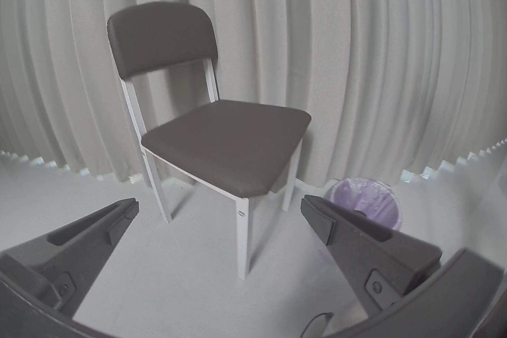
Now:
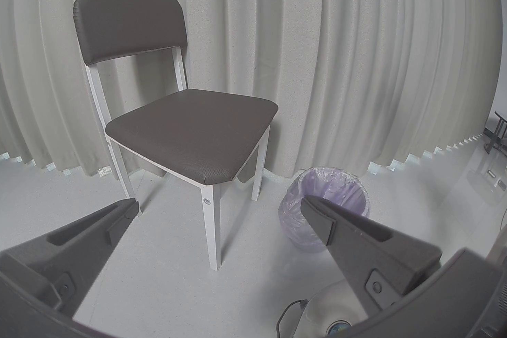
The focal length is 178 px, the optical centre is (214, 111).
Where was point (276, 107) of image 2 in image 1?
[309, 117]
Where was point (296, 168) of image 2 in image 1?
[328, 177]
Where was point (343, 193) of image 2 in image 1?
[376, 205]
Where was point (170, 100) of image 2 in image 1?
[203, 111]
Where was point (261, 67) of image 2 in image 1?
[292, 76]
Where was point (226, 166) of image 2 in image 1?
[261, 179]
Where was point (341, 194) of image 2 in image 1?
[374, 205]
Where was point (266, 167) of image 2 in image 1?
[297, 176]
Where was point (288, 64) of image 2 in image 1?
[319, 72]
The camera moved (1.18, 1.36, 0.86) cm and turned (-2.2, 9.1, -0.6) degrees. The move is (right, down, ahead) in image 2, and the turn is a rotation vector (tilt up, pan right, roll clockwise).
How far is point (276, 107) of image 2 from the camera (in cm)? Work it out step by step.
Match in image 1: (309, 117)
Lens distortion: too large to triangulate
Estimated depth ≈ 50.0 cm
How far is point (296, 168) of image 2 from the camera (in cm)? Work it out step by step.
Match in image 1: (328, 177)
Lens distortion: too large to triangulate
Estimated depth ≈ 79.7 cm
